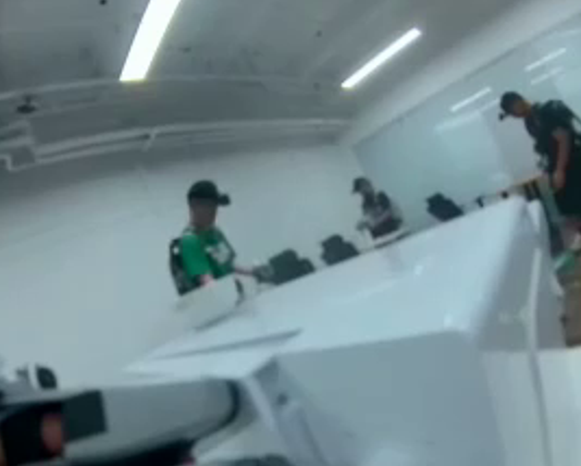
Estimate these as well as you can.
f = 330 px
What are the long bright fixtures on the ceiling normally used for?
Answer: They are normally used to light up the room.
Work out how far the surface at (138, 388) is from the camera's viewpoint. Say it as you would aloud.
Answer: Twelve centimetres
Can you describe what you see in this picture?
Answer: A tilted, slightly blurry view of a white-walled room shows three people wearing dark caps around large white surfaces, with dark chairs and long bright ceiling lights.
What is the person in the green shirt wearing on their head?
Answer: They have a dark cap on their head.
